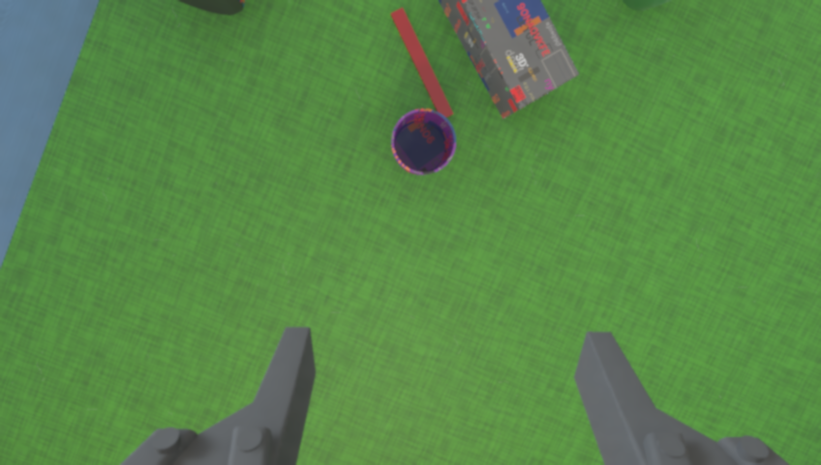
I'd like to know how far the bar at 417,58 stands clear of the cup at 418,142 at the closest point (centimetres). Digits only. 0.6
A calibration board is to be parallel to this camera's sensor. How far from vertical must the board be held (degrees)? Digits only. 84
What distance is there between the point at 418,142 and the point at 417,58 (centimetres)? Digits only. 6.5
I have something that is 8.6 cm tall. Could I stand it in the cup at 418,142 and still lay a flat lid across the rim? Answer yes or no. no
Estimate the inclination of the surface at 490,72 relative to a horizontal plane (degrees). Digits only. 90
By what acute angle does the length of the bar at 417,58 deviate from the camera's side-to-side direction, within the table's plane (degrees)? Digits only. 64
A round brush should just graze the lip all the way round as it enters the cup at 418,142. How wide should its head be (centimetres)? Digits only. 4.2
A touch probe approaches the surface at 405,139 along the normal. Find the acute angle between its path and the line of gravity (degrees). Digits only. 0
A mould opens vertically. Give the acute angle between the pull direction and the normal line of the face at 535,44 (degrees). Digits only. 0
